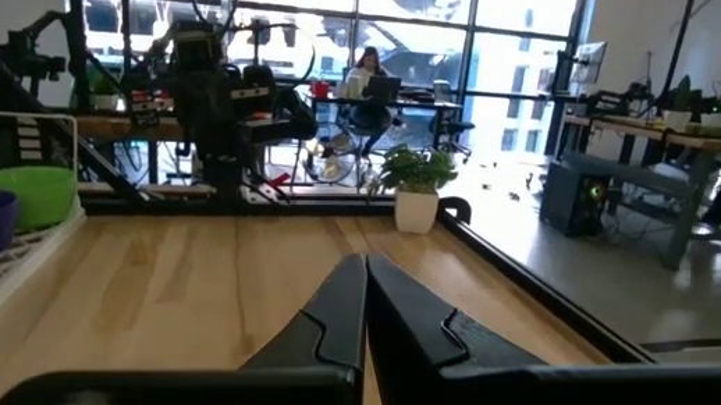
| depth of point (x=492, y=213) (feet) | 12.7 |
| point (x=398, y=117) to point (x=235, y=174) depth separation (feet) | 12.1 |
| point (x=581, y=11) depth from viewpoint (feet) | 16.1 |
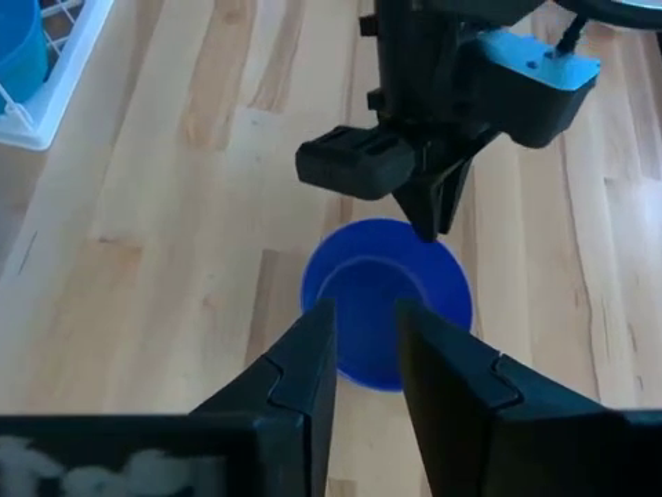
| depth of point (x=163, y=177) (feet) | 1.2 |
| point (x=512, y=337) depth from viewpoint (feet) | 1.2 |
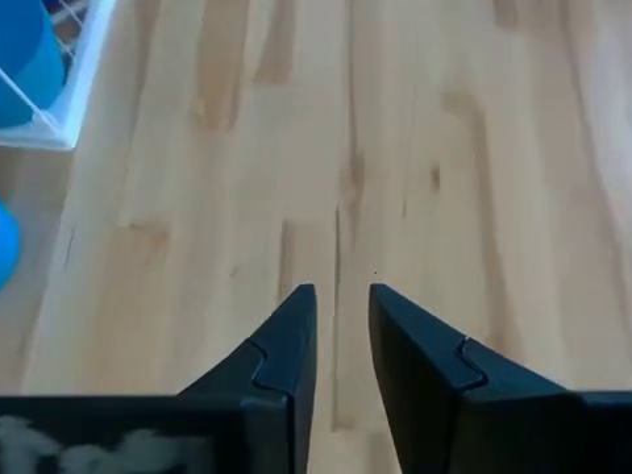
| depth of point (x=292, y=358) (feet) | 0.2 |
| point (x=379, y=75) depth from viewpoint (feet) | 1.3 |
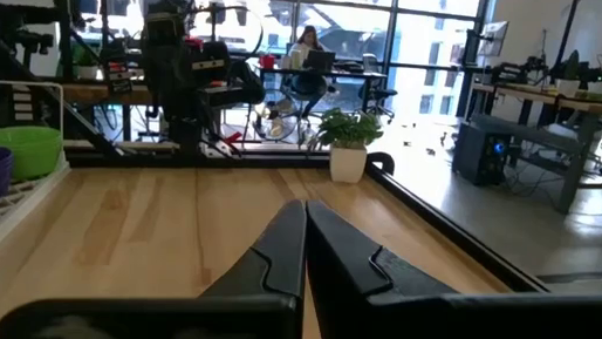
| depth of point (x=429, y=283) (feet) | 0.2 |
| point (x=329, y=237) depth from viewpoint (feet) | 0.3 |
